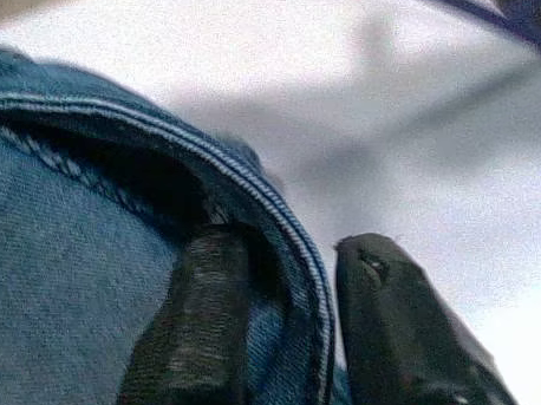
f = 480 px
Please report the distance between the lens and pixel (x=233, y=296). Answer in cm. 7.0 cm.
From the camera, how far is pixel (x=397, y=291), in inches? Maybe 2.8 in.
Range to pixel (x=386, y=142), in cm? The depth is 17.9 cm.
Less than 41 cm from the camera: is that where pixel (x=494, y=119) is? yep
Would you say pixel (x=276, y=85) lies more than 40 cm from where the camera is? nope
